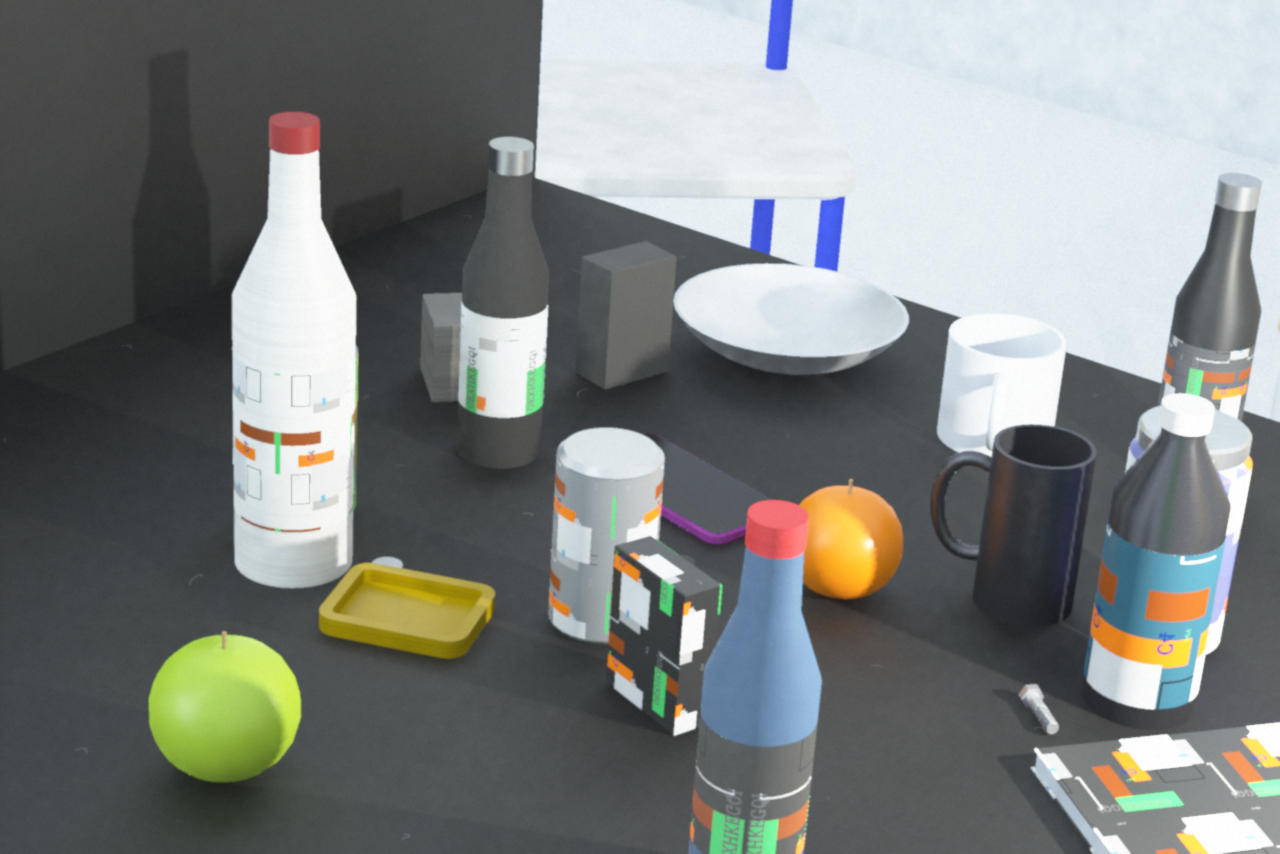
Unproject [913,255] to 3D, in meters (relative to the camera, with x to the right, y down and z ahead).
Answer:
(0.423, -0.266, 3.900)

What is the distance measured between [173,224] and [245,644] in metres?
0.66

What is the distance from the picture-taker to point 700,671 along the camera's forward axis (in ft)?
4.83

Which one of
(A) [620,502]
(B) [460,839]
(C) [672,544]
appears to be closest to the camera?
(B) [460,839]

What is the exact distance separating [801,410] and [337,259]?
472mm

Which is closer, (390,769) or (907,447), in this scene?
(390,769)

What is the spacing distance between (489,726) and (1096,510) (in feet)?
1.72

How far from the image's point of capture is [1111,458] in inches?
73.13

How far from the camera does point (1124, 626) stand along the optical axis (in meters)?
1.50

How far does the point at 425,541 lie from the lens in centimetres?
167.7

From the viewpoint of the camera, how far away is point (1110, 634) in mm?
1507

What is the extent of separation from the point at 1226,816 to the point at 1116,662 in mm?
129

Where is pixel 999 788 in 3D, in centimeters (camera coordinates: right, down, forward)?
(20.7, 20.8, 145.2)

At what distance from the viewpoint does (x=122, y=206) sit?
6.309ft

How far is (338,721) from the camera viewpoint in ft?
4.83

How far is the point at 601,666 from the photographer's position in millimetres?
1547

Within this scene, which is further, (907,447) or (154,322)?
(154,322)
